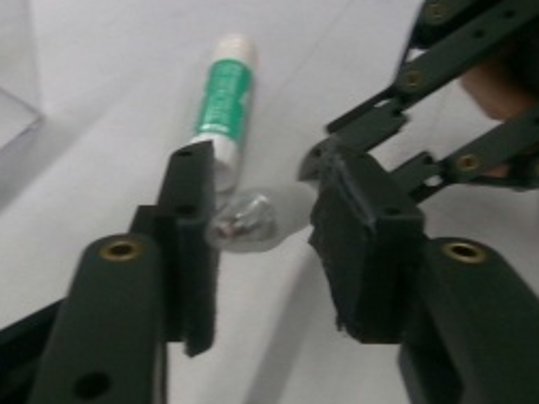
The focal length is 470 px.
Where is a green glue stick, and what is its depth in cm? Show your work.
Pixel: (227, 88)
Edges: (202, 107), (246, 116)
Size in pixels = √((246 − 202)² + (116 − 107)²) = 45 px
Physical size ≈ 2.2 cm
Depth = focal length × physical size / size in pixels = 470 × 2.2 / 45 = 23.0 cm
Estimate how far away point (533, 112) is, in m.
0.139
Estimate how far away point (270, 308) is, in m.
0.194
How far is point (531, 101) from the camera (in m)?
0.167
